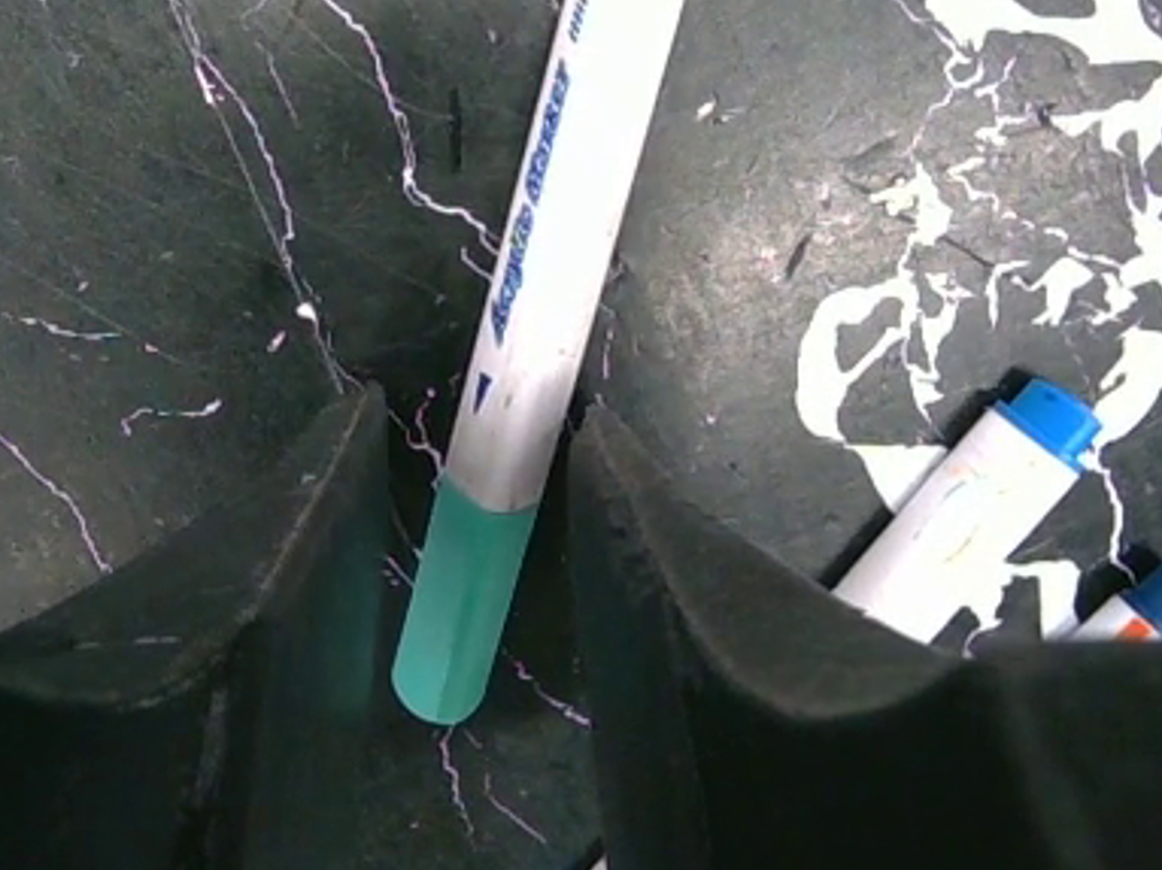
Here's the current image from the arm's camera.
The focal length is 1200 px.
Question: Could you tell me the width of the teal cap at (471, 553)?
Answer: ~12 mm.

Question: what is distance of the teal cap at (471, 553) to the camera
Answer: ~146 mm.

